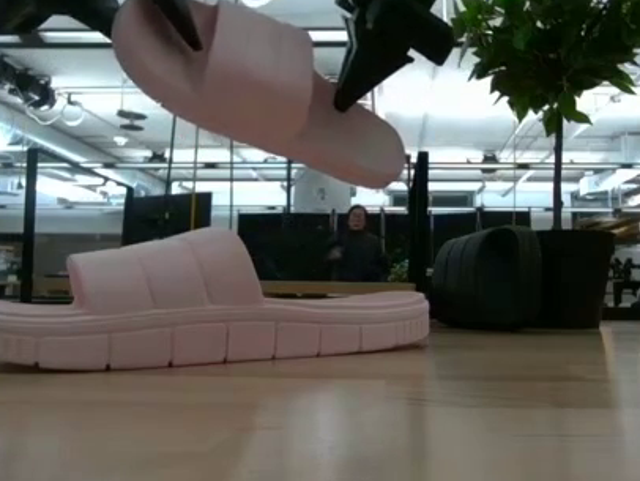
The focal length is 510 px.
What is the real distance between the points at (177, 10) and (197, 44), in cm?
2.4
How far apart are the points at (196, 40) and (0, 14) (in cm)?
11.2
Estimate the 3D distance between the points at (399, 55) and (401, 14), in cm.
7.6
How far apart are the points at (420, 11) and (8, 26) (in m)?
0.274
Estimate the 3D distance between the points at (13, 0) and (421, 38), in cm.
25.8
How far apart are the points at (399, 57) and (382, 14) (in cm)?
8.4
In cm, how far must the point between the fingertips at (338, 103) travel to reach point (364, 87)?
3.0
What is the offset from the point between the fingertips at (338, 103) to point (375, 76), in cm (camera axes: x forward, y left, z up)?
-2.0, -3.4, 1.8
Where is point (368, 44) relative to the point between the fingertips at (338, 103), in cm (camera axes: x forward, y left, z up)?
-3.3, -2.8, 4.0
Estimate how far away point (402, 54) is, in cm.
42.0
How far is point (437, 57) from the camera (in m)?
0.371
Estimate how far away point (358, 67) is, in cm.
43.8
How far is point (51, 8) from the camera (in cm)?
31.6
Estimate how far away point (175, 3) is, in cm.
32.8
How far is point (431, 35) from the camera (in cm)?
36.2
